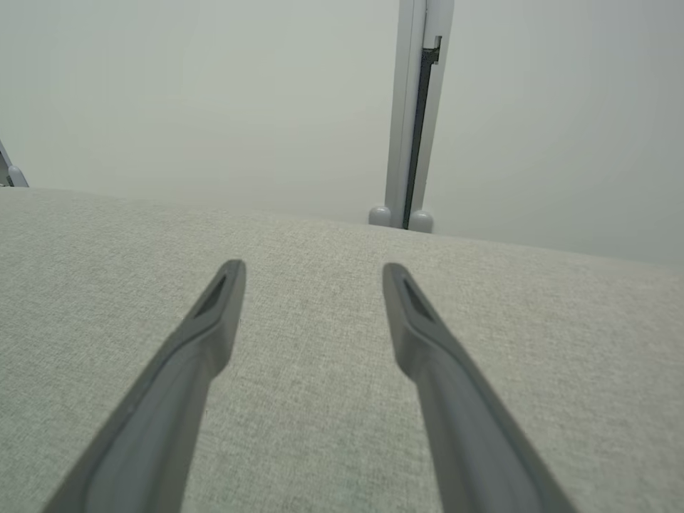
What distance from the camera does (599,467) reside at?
149mm

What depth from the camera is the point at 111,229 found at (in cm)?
31.9

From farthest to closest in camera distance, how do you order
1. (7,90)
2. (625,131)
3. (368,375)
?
1. (7,90)
2. (625,131)
3. (368,375)

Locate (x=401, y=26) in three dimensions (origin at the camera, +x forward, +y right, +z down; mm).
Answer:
(463, 79, -308)

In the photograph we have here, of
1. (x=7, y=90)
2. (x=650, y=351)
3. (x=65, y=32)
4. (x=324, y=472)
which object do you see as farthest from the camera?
(x=7, y=90)

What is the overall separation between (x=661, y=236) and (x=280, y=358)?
0.598m

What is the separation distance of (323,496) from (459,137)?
50.3 cm

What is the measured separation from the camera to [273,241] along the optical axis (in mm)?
301

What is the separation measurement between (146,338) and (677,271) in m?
0.396

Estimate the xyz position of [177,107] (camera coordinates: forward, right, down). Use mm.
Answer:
(615, -304, -275)

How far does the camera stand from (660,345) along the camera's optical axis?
0.208m

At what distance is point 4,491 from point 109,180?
800mm

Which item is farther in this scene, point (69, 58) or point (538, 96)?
point (69, 58)

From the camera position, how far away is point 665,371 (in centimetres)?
19.3

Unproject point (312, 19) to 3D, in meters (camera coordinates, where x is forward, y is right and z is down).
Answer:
(0.483, -0.042, -0.337)

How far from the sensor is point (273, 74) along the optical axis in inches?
21.16

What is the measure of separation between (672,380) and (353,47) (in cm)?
49.9

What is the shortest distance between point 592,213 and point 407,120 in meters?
0.305

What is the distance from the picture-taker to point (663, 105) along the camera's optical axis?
43.2 cm

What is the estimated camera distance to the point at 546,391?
17.9 cm

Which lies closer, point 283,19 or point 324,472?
point 324,472

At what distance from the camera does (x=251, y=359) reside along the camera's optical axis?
0.188 metres
